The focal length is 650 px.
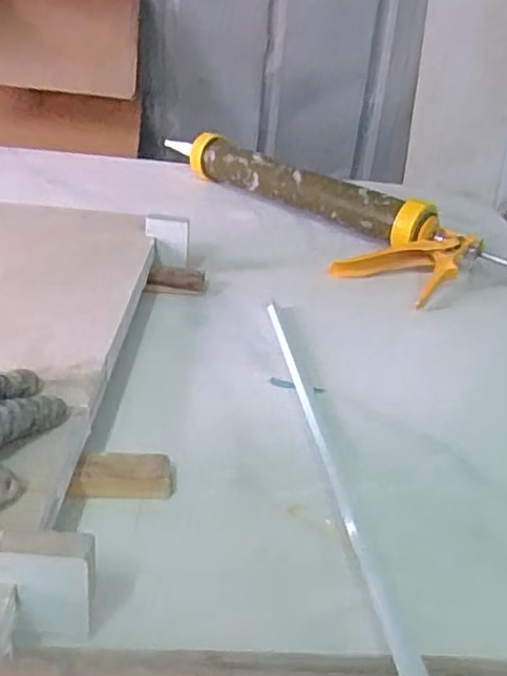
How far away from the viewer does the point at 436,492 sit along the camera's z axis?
412 millimetres

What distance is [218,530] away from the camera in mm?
372

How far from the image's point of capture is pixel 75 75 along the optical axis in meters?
1.248

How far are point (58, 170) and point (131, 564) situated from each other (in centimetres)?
71.9

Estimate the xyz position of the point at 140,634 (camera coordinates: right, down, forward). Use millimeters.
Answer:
(-54, 143, 311)

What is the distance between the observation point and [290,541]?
0.369m

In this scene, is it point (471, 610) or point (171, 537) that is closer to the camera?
point (471, 610)

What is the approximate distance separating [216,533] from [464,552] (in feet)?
0.472

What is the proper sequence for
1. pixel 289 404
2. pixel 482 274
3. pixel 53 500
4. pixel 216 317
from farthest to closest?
pixel 482 274 > pixel 216 317 > pixel 289 404 > pixel 53 500

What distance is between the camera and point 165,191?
36.48 inches

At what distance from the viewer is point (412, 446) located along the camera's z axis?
450 mm

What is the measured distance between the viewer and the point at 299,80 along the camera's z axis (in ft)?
5.001

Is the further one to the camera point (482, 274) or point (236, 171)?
point (236, 171)

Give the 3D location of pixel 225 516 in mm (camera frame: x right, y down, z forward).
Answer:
(-16, 106, 383)

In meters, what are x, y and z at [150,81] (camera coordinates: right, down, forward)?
(-0.237, -0.596, 1.539)

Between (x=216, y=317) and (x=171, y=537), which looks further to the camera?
(x=216, y=317)

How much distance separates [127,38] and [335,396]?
39.61 inches

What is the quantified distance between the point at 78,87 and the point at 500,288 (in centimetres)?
92.0

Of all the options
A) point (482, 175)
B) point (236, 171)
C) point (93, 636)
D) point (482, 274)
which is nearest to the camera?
point (93, 636)

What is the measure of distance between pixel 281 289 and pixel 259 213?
234 millimetres

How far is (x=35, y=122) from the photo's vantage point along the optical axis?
1.385 metres

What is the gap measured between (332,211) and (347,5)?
0.899 metres

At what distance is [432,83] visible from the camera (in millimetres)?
1468
